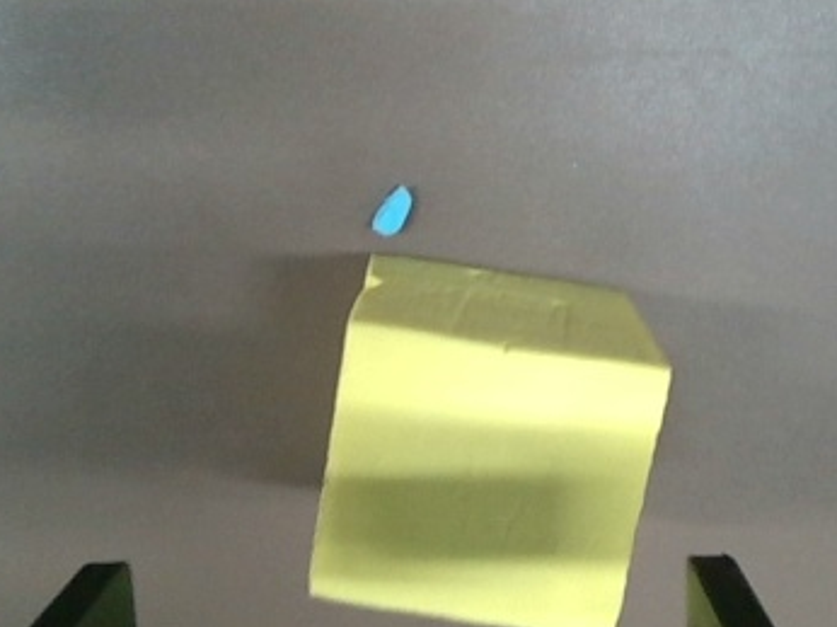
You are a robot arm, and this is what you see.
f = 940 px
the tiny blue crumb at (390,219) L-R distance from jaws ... left by 0.009 m
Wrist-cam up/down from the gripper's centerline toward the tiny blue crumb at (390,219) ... up
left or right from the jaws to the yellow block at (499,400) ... right
